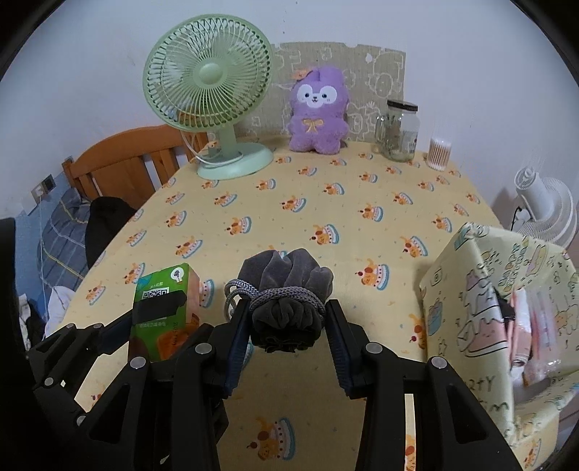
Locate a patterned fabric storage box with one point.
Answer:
(503, 290)

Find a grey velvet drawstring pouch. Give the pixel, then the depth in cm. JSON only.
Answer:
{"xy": [286, 294], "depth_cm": 10.2}

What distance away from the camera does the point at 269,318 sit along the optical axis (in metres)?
0.096

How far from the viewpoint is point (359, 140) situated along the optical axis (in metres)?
0.527

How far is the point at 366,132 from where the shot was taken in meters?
0.506

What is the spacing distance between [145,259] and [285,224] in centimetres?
20.2

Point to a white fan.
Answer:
(543, 207)

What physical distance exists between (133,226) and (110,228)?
0.432 meters

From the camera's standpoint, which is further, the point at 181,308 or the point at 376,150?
the point at 376,150

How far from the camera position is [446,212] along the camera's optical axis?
29.5cm

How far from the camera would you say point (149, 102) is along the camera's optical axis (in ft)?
0.807

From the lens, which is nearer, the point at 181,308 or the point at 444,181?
the point at 181,308

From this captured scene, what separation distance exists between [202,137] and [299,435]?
0.698 m

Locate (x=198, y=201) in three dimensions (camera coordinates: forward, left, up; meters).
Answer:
(0.357, 0.155, 0.083)

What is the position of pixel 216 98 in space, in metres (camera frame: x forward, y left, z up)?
(0.272, 0.109, 0.231)

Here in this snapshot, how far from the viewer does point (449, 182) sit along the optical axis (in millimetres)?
370

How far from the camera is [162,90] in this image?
23.6 centimetres

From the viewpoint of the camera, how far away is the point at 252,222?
30.3cm

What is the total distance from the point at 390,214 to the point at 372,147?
29.2cm
